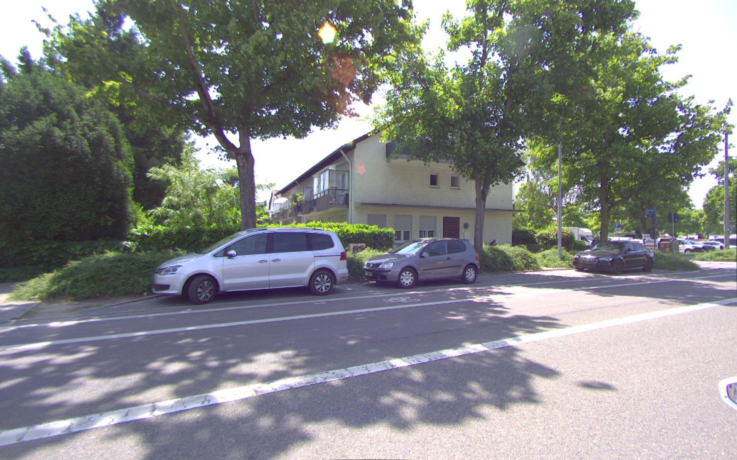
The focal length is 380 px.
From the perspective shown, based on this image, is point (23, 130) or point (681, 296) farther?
point (23, 130)

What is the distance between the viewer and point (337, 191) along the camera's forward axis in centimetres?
2343

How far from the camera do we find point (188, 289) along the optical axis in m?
8.33

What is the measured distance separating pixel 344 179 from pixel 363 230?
7073 mm

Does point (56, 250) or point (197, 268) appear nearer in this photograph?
point (197, 268)

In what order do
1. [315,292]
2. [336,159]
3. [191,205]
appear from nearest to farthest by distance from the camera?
1. [315,292]
2. [191,205]
3. [336,159]

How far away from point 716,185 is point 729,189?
142cm

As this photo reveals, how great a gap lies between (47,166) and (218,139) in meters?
5.06

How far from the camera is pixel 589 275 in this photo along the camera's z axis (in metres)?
14.9

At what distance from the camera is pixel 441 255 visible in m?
12.0

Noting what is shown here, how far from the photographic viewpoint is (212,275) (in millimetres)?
8507

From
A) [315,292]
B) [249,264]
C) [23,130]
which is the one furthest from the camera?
[23,130]

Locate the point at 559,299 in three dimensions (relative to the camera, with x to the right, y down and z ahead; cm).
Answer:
(429, 147, 864)

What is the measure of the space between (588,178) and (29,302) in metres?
28.1

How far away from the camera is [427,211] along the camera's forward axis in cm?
2473

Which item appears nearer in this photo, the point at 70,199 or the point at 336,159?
the point at 70,199

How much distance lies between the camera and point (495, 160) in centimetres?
1581

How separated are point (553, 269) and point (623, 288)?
631 cm

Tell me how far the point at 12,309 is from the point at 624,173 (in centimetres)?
2862

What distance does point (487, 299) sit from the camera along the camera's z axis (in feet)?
28.8

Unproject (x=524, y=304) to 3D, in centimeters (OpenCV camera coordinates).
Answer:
(327, 147, 810)

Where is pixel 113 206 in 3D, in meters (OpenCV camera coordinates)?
(-9.19, -0.90, 13.44)

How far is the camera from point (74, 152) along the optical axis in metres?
11.9
